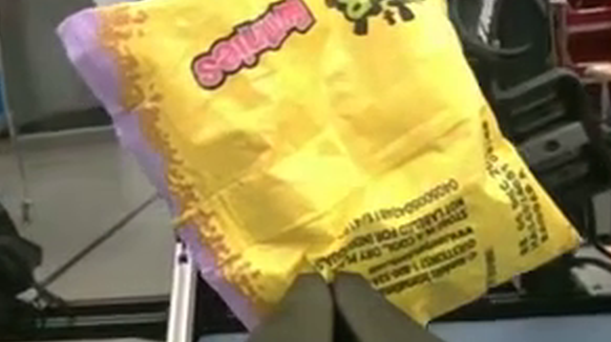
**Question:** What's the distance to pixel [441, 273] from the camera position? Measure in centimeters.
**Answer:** roughly 11.2 centimetres

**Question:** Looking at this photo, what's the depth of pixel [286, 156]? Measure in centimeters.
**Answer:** roughly 10.8 centimetres

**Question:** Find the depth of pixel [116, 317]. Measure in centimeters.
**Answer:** roughly 75.6 centimetres

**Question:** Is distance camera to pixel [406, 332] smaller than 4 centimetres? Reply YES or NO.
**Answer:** NO

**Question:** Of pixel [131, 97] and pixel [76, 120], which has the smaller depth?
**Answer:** pixel [131, 97]

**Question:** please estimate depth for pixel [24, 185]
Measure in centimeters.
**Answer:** roughly 486.8 centimetres

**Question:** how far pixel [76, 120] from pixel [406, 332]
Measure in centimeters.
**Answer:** roughly 539.7 centimetres

